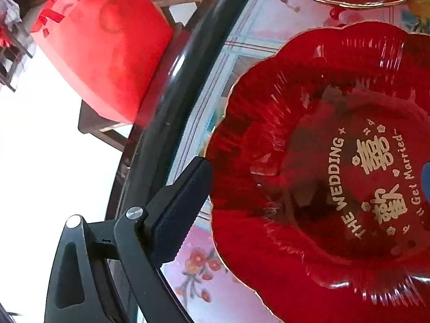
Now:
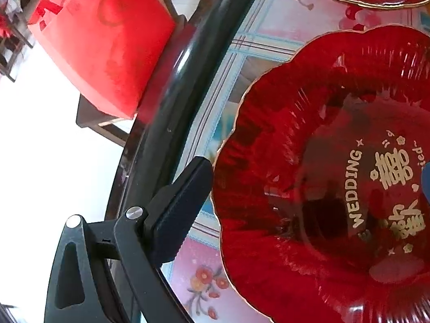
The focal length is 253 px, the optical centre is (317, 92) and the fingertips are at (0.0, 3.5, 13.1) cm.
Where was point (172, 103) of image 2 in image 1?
[170, 101]
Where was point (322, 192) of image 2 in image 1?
[307, 177]
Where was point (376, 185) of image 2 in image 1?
[358, 171]
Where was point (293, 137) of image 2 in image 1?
[279, 126]
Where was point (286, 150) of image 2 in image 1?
[273, 138]
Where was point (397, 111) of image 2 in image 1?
[377, 102]
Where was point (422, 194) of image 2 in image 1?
[403, 179]
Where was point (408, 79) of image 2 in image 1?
[386, 71]
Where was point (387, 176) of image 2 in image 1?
[368, 162]
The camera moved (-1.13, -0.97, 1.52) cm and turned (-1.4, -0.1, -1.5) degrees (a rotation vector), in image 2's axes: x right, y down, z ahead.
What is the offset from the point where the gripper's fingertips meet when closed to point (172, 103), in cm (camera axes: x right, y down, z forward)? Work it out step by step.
In image 1: (170, 101)
Lens distortion: too large to triangulate
Depth ≈ 17.0 cm
Right of the camera ≈ -11.0 cm
Down from the camera ≈ 0.8 cm
From the fingertips = (right, down, depth) - fingertips = (-11.0, 0.8, 17.0) - (0.0, 3.5, 13.1) = (-11.0, -2.7, 3.9) cm
Between the fingers? no
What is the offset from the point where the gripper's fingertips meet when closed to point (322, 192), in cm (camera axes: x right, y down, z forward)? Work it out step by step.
In image 1: (307, 177)
Lens distortion: too large to triangulate
Depth ≈ 14.9 cm
Right of the camera ≈ 0.3 cm
Down from the camera ≈ 6.2 cm
From the fingertips = (right, down, depth) - fingertips = (0.3, 6.2, 14.9) - (0.0, 3.5, 13.1) = (0.3, 2.7, 1.8) cm
Between the fingers? no
